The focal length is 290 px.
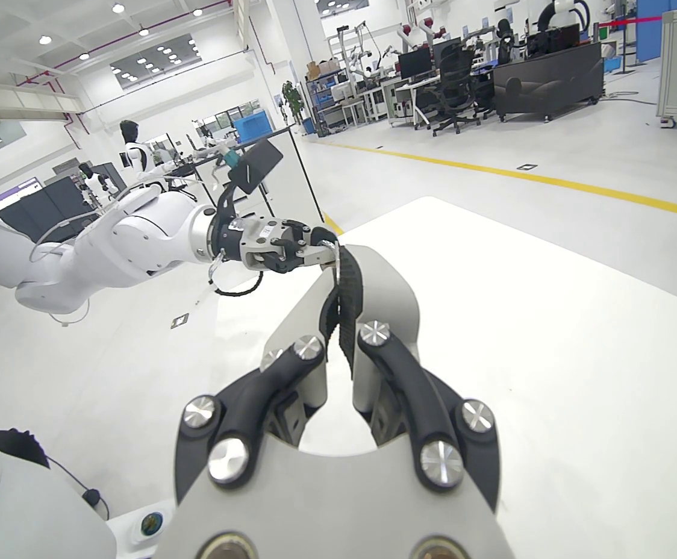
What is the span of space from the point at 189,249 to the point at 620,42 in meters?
7.473

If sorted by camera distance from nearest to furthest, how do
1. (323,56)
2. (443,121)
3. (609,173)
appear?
(609,173)
(443,121)
(323,56)

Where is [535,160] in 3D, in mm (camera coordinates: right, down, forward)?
(1769, -1055, 2512)

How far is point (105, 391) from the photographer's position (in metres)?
1.730

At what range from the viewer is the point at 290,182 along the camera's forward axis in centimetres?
226.5

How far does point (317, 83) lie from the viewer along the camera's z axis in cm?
562.4

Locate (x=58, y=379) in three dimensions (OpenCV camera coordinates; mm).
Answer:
(-2178, 788, 2041)

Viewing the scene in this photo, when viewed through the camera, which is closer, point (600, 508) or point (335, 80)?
point (600, 508)

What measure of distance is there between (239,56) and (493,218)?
6.870 meters

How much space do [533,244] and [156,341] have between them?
7.571ft

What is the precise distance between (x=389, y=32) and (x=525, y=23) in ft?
12.294

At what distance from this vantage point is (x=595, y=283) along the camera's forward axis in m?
0.373

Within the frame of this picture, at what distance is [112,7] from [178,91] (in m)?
1.846

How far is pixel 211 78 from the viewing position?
19.503 ft

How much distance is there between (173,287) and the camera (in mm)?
2778

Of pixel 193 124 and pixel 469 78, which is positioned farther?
pixel 193 124

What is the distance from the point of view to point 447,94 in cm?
435.2

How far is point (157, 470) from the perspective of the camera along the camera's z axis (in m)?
1.167

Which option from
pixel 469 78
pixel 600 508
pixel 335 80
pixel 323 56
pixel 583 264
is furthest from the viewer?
pixel 335 80

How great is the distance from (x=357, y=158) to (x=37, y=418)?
467.1cm

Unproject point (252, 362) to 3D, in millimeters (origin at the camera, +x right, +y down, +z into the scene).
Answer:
(-142, 141, 482)

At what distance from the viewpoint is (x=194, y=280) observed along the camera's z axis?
8.874 feet

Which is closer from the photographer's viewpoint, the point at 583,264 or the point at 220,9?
the point at 583,264
